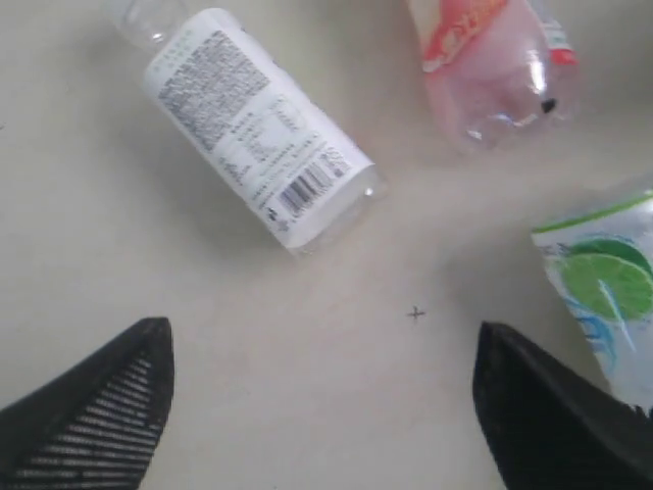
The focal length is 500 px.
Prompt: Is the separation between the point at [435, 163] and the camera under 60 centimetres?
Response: yes

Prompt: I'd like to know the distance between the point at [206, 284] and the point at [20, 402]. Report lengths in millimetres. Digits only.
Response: 231

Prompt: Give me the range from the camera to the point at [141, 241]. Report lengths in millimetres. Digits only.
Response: 317

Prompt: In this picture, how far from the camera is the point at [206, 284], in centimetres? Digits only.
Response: 30.9

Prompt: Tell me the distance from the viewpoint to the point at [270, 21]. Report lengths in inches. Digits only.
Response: 11.9

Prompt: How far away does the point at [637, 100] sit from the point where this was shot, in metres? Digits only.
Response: 0.265

